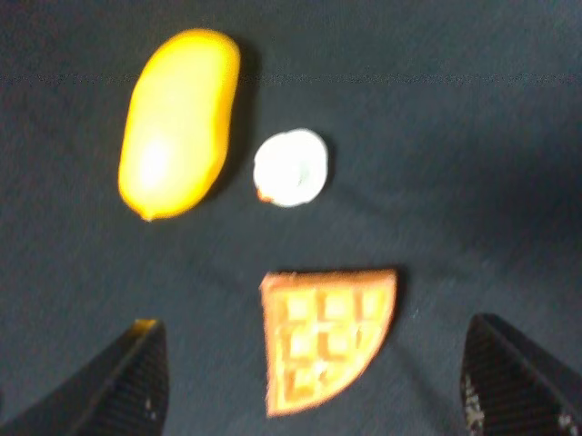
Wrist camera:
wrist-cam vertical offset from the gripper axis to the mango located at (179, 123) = Up 0.3cm.
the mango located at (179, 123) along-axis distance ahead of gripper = 21.3cm.
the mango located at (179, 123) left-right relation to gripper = Left.
